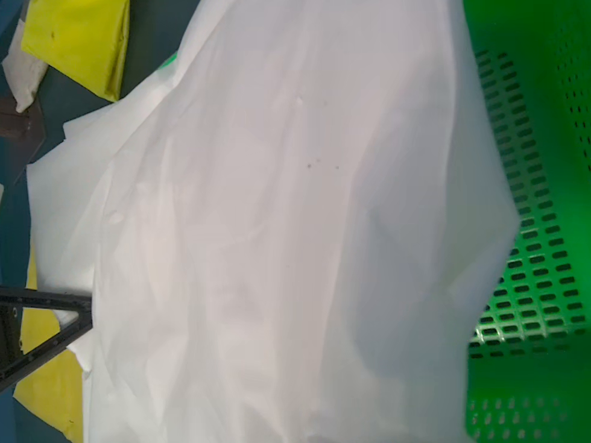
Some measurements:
Length of the straight line joining the point at (527,362) and the point at (60,334) in cm? Number only.

29.7

How far back from the lens is the point at (527,362) in cm? Number only.

21.7

How far from the camera would you say the point at (23,6) is in cm? Number only.

68.0

the camera and the point at (139,214) more than 25 centimeters apart?

No

Could you estimate how far the point at (60,334) is from the camera in cm? Number only.

28.0

Which sits further from the lens, the point at (385,43) or the point at (507,358)?

point at (507,358)

How far off is the point at (273,153) from whoever took this picture in cm? Number only.

11.1

